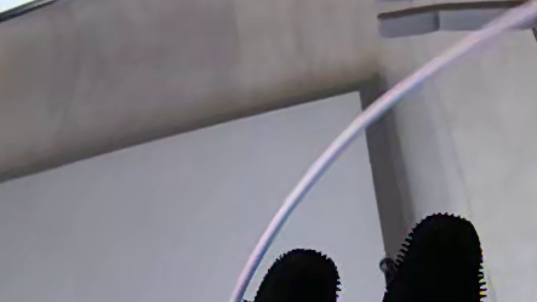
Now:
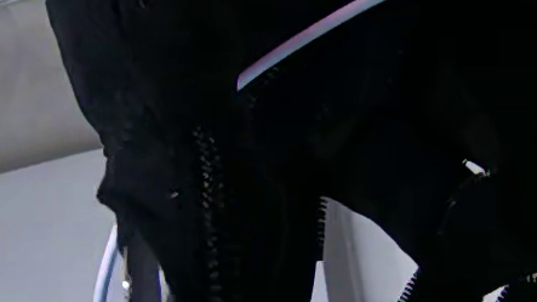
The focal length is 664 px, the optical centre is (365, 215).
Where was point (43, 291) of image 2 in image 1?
[111, 277]
